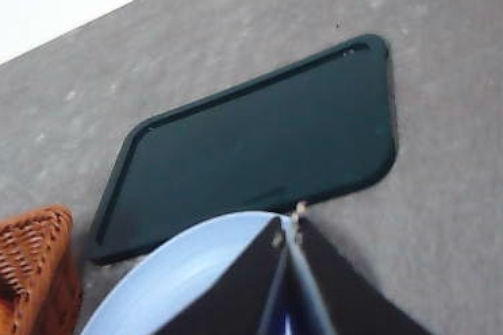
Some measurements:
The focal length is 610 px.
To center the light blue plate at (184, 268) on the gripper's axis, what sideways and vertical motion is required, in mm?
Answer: 71 mm to the left and 175 mm down
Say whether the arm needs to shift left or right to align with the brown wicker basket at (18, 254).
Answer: left
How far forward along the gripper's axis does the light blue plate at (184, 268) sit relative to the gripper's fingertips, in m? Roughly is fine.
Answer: 0.24 m
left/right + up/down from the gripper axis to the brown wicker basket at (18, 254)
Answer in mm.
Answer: 214 mm to the left and 206 mm down
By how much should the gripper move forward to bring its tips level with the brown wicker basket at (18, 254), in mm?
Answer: 307 mm
